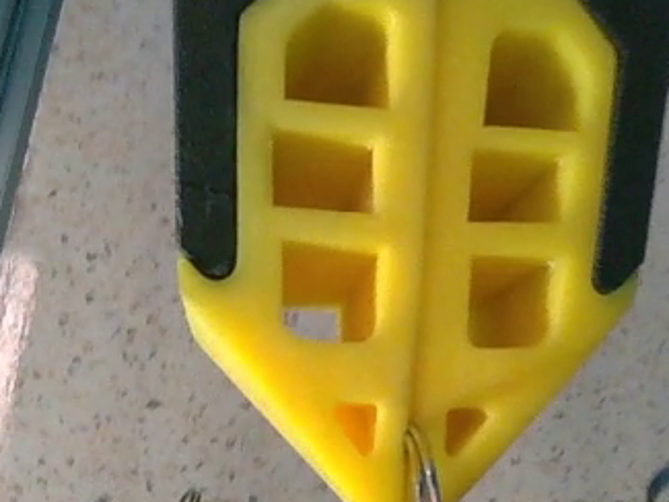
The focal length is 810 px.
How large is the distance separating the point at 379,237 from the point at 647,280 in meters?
0.270

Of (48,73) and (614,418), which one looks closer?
(614,418)

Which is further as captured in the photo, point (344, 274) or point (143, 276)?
point (143, 276)

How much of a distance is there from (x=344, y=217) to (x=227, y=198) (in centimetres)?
1.2

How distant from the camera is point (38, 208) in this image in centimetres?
31.6

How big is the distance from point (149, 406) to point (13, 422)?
0.150 ft

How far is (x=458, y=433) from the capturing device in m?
0.091

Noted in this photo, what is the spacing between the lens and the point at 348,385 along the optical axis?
0.280ft

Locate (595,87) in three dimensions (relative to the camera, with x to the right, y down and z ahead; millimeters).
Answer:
(28, -17, 85)

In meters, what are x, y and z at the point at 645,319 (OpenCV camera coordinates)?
(0.125, 0.028, 0.316)

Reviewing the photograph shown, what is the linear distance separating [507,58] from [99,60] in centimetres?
29.1

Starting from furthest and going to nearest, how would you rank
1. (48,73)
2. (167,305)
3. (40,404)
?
1. (48,73)
2. (167,305)
3. (40,404)

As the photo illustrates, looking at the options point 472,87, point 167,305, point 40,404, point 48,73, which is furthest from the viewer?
point 48,73

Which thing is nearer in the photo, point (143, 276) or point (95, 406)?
point (95, 406)

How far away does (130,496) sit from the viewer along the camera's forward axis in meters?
0.270

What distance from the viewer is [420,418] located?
8.7cm

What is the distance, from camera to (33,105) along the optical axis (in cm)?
33.8

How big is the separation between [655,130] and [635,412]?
0.238m

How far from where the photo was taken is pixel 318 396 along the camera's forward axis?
8.5cm

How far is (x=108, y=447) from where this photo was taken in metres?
0.277

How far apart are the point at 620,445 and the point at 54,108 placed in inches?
10.20

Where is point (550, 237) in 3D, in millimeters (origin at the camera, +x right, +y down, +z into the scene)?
(23, -1, 87)

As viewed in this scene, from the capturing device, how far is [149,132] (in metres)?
0.335
